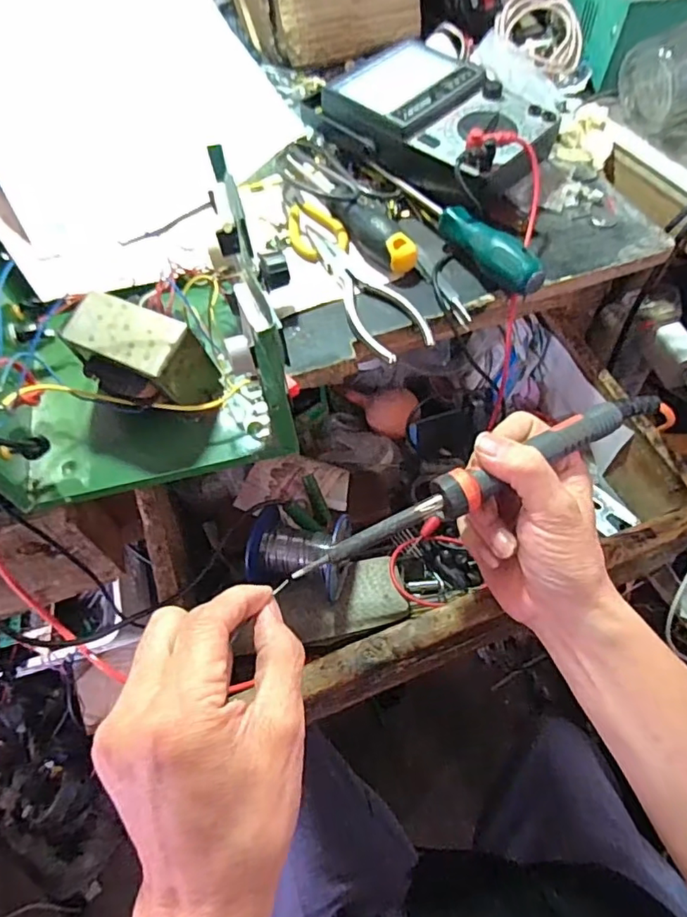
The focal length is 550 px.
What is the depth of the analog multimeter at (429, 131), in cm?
45.4
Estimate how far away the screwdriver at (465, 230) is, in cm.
41.5
